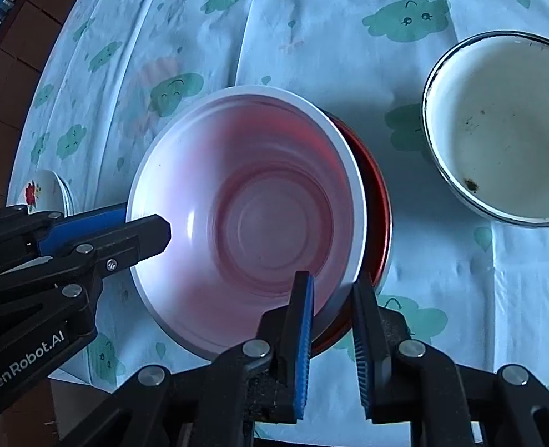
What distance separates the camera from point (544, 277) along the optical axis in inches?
5.51

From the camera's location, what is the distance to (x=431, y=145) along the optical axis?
5.39 inches

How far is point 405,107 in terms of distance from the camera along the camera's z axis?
0.191 metres

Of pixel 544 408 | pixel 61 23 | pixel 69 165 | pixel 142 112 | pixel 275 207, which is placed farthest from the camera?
pixel 61 23

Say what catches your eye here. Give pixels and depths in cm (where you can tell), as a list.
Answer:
- cream enamel bowl [524,128]: 15.6 cm
- red bowl [376,200]: 12.9 cm
- dark wooden cabinet [6,56]
- white flowered plate [46,194]: 30.7 cm

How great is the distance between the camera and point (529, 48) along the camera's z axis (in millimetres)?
123

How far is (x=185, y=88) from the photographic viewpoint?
0.279 m

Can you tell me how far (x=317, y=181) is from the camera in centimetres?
16.0

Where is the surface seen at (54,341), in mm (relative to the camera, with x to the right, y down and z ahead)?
(-62, 33, 76)

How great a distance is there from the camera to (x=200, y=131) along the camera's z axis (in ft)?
0.520

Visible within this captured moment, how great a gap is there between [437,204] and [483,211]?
0.050 meters

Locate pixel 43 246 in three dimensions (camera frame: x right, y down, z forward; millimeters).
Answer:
(-104, 12, 127)

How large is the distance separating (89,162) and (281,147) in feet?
0.877

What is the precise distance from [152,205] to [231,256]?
0.162ft

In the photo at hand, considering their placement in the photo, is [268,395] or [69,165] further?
[69,165]

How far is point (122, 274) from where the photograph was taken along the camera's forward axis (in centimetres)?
27.1

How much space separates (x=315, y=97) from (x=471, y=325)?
0.571 ft

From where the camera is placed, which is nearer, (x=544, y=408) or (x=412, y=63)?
(x=544, y=408)
